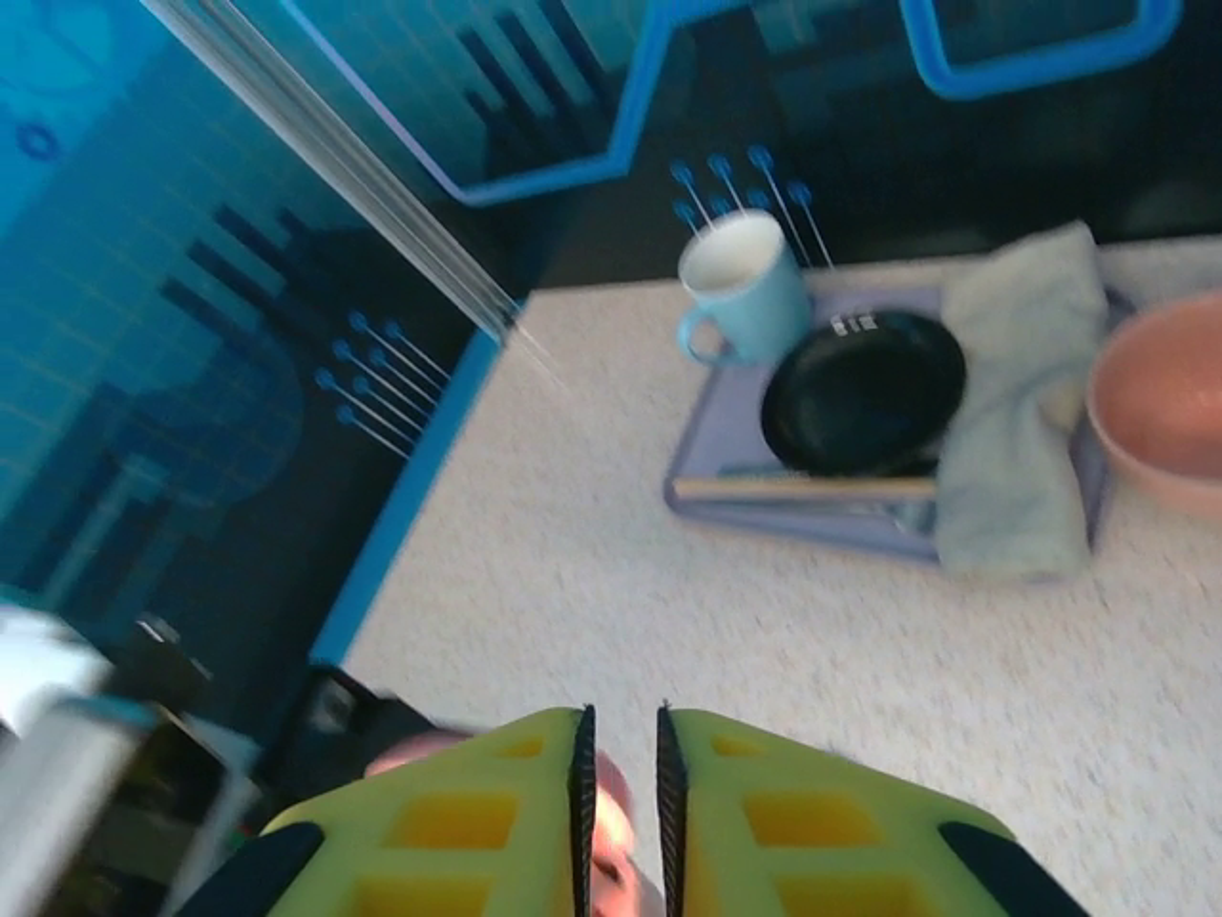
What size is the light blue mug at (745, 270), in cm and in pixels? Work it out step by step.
True size ≈ 11.9 cm
Endpoints: (745, 211), (745, 362)
Apparent size = 362 - 211 = 151 px
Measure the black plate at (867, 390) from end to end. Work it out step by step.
True size ≈ 14.1 cm
Endpoints: (766, 392), (961, 392)
Apparent size = 961 - 766 = 195 px
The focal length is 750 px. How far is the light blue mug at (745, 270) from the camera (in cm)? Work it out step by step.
Depth = focal length × true size / apparent size = 750 × 11.9 / 151 = 59.1 cm
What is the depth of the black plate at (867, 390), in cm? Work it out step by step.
Depth = focal length × true size / apparent size = 750 × 14.1 / 195 = 54.2 cm
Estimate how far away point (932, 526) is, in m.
0.479
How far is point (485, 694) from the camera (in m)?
0.617
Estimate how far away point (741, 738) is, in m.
0.080
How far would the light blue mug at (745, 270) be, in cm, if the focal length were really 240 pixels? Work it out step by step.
Depth = focal length × true size / apparent size = 240 × 11.9 / 151 = 18.9 cm
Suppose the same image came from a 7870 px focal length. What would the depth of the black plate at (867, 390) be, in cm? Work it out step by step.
Depth = focal length × true size / apparent size = 7870 × 14.1 / 195 = 569.1 cm
